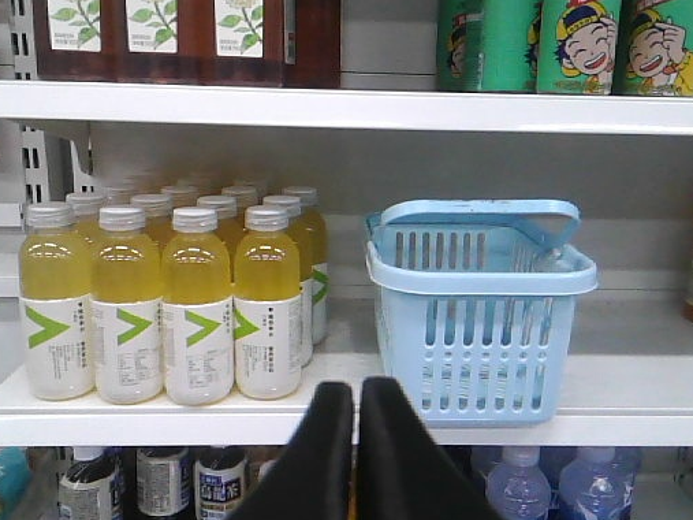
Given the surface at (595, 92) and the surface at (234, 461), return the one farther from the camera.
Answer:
The surface at (234, 461) is more distant.
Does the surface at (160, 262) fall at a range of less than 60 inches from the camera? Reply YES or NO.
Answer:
YES
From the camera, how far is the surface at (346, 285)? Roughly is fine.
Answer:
It's roughly 38 inches from the lens.
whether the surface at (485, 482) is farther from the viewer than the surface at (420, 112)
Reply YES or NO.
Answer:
YES
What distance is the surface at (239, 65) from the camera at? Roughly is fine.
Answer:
Approximately 24 inches.
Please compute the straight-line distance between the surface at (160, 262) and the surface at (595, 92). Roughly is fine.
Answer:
About 16 inches apart.
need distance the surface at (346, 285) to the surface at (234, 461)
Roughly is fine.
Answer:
Roughly 12 inches in a straight line.
